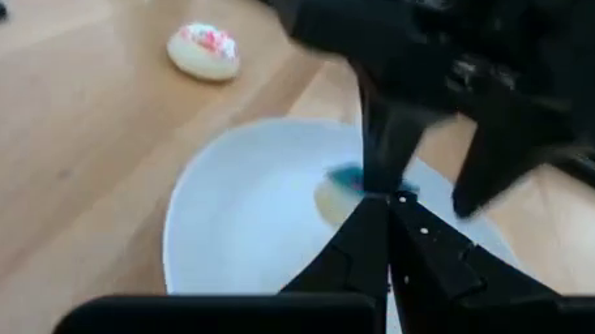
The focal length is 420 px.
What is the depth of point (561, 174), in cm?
44.9
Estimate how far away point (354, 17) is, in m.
0.115
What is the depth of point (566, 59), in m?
0.122
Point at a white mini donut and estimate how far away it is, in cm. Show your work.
Pixel: (202, 46)
Endpoints: (172, 36), (238, 68)
Size in the image = √((238 − 172)² + (68 − 36)²) = 73 px
True size ≈ 4.8 cm
Distance = focal length × true size ÷ size in the image = 420 × 4.8 ÷ 73 = 27.6 cm
